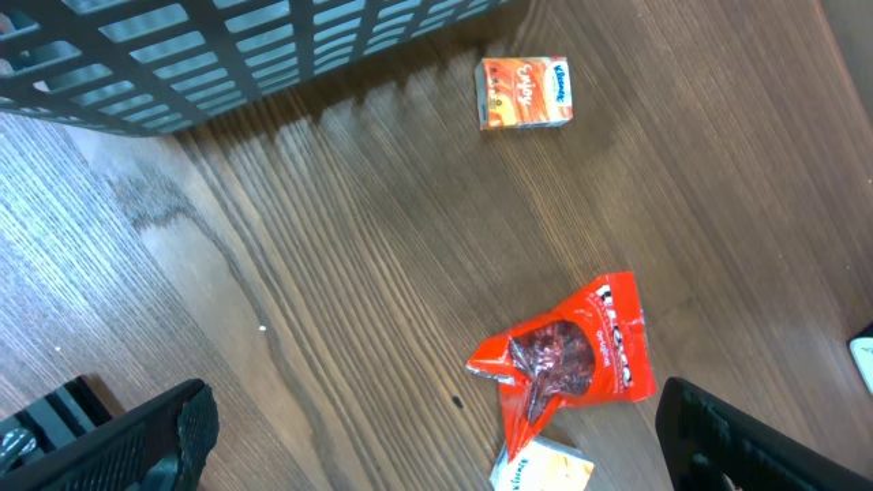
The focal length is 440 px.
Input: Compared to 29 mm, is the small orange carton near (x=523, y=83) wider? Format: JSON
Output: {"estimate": true}
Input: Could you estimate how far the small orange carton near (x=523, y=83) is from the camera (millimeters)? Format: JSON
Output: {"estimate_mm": 350}
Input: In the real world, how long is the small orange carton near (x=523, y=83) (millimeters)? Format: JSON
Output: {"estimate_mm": 78}
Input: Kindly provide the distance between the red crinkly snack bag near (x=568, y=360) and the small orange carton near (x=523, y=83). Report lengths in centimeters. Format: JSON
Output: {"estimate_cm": 22.0}
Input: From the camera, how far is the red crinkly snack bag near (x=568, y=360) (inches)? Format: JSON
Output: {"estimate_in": 13.5}
